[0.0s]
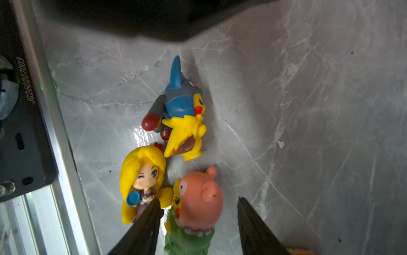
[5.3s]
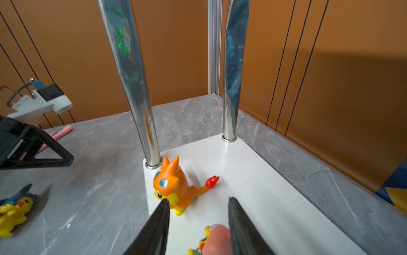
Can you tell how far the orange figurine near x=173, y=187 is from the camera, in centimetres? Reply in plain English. From the viewpoint of this photo, the orange figurine near x=173, y=187 is 15.4 centimetres away.
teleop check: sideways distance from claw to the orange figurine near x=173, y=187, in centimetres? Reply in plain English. Relative to the jaws, the side-to-side position of the orange figurine near x=173, y=187 is 2.5 centimetres to the left.
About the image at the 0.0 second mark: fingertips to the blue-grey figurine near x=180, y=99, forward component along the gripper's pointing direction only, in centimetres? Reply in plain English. Depth-wise, along the approach, the blue-grey figurine near x=180, y=99 lies in front of the fingers by 3.9 centimetres.
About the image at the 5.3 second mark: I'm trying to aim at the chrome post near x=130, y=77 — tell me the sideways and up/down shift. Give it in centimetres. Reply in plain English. The end effector points straight at the chrome post near x=130, y=77 after shifting 8.3 centimetres to the left and 5.5 centimetres up.
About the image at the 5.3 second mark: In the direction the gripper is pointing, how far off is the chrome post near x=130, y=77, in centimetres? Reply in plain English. The approach depth from the fingertips to the chrome post near x=130, y=77 is about 12.3 centimetres.
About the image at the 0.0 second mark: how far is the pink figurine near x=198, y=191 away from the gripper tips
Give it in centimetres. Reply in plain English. The pink figurine near x=198, y=191 is located 0.8 centimetres from the end effector's fingertips.
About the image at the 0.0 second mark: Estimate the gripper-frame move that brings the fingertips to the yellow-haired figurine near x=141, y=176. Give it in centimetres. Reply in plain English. The end effector reaches the yellow-haired figurine near x=141, y=176 with its fingertips after moving 4.3 centimetres to the left, 0.4 centimetres up and 2.0 centimetres forward.
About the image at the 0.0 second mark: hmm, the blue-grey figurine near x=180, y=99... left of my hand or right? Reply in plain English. To line up with the blue-grey figurine near x=180, y=99, the gripper must shift left.
